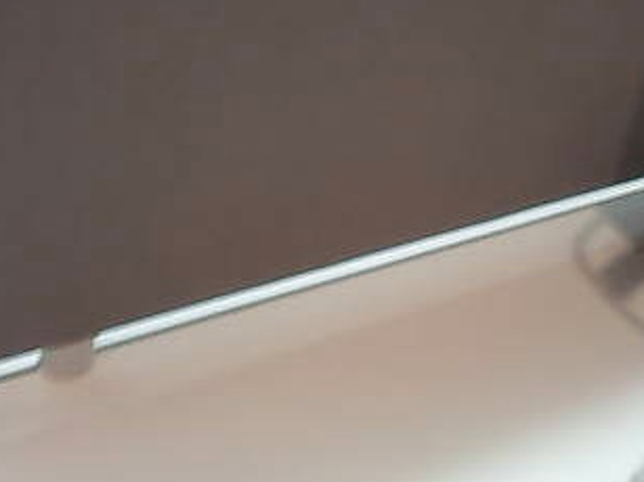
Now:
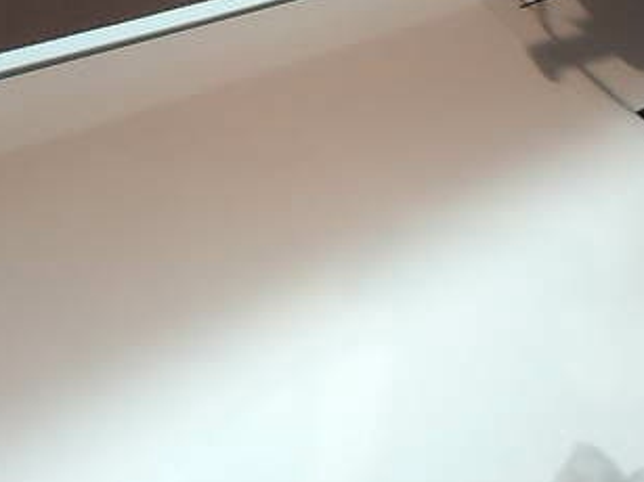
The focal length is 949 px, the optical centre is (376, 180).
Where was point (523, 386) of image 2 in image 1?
out of view
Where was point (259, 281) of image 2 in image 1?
[423, 471]
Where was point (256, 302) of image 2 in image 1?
out of view
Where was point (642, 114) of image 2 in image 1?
out of view
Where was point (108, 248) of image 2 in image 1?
[310, 440]
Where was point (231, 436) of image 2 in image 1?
out of view
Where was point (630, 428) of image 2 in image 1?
out of view
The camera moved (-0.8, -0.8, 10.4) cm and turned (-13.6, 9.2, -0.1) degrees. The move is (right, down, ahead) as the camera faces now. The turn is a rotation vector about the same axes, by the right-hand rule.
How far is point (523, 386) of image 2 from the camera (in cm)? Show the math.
In image 1: out of view, so can't triangulate
Depth ≈ 31.3 cm
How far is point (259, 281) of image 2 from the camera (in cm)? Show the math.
In image 1: (423, 471)
Lens distortion: small
Corrected for the turn = (423, 471) rotated by (13.6, -9.2, 0.1) degrees = (270, 237)
Shift in y = 237 - 281 = -44 px
Pixels from centre = 237 - 180 = 57 px
Depth = (focal length · move down - pixels from centre · move ahead) / shift = (949 · (-0.8) - 57 · 10.4) / (-44) = (-759.2 - 592.8) / (-44) = -1352 / (-44) = 30.7 cm
